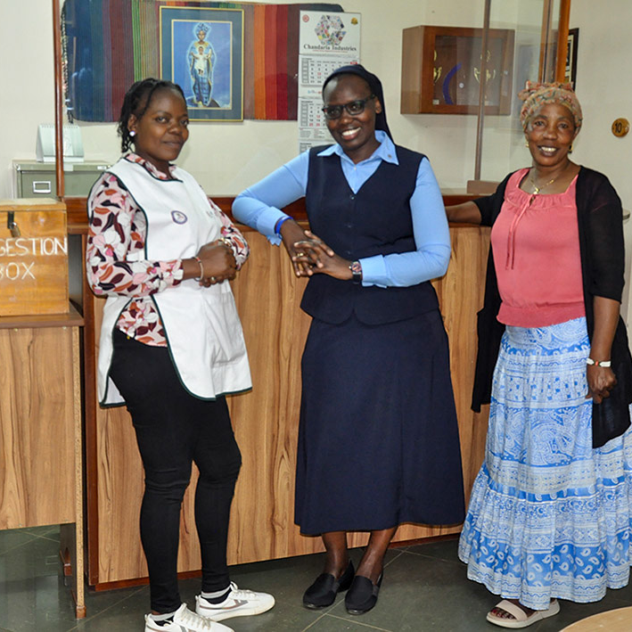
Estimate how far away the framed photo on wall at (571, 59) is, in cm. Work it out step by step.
Edge pixels: (576, 28), (573, 88)
Physical size ≈ 30.5 cm
Size in the image = √((576 − 573)² + (88 − 28)²) = 60 px
Focal length ≈ 900 px
Depth = focal length × physical size / size in the image = 900 × 30.5 / 60 = 457.5 cm
